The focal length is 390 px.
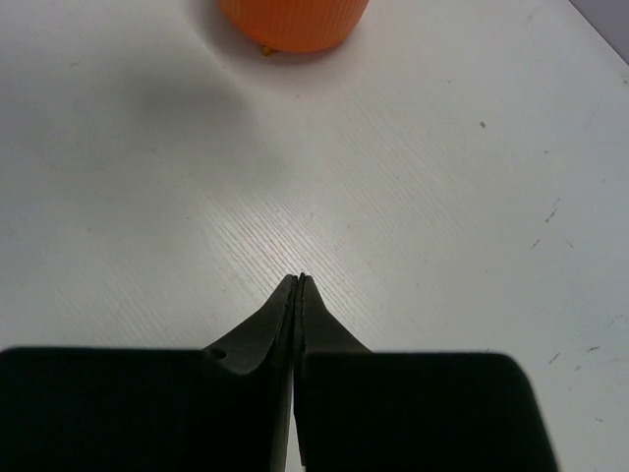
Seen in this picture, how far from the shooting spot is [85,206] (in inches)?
11.58

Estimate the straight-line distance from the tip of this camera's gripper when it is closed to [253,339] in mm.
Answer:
66

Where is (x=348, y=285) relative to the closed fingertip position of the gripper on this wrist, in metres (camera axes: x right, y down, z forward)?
(0.034, 0.020, 0.169)

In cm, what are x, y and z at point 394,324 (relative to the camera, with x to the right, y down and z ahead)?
(6.6, 6.9, 31.8)

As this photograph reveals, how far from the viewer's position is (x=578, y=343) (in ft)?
1.138

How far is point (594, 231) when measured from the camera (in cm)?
37.9

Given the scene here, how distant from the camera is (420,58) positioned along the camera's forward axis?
388 mm

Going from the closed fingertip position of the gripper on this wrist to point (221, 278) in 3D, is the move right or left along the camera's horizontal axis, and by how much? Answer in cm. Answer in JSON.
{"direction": "left", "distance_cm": 6.7}

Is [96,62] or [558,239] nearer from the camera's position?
[96,62]

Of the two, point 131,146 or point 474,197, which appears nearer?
point 131,146

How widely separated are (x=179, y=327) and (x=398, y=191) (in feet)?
0.712

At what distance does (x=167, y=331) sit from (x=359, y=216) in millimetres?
179

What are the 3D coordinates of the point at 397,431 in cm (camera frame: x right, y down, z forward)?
(0.6, 1.5, 3.0)

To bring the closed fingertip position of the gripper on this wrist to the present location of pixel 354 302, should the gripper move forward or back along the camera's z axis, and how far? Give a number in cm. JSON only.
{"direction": "forward", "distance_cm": 16.7}

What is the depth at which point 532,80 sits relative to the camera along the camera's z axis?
1.345ft

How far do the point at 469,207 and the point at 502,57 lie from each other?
184mm

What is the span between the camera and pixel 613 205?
1.285 ft

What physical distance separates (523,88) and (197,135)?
1.113 feet

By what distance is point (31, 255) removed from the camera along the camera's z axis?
0.279 meters

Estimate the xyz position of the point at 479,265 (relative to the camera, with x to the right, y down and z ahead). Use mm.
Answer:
(148, 22, 346)

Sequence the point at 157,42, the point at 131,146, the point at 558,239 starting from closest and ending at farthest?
the point at 131,146 → the point at 157,42 → the point at 558,239

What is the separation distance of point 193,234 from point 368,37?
26.0 centimetres

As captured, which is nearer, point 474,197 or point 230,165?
point 230,165

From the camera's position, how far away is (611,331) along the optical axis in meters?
0.356

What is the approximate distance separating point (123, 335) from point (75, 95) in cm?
20.0

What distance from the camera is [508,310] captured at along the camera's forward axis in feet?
1.120

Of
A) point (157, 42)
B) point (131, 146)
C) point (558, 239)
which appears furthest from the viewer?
point (558, 239)
